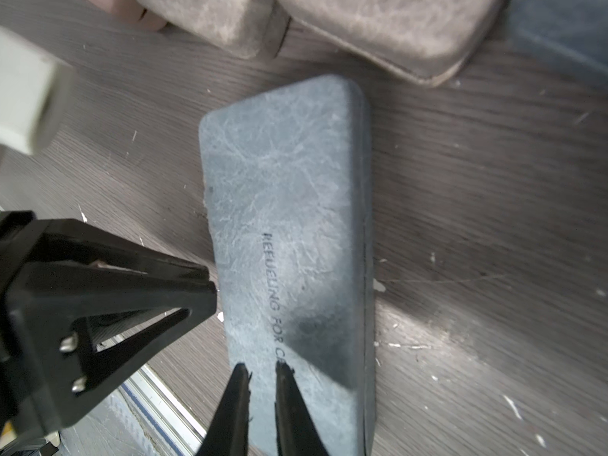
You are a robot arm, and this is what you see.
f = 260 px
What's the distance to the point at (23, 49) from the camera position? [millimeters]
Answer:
60mm, roughly.
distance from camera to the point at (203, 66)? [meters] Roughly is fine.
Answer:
About 0.14m from the camera.
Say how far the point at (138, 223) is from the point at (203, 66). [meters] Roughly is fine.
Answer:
roughly 0.13m
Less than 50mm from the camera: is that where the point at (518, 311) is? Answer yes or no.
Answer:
no
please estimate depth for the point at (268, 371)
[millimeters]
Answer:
The depth is 111mm.
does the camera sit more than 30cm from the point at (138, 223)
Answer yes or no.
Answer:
no
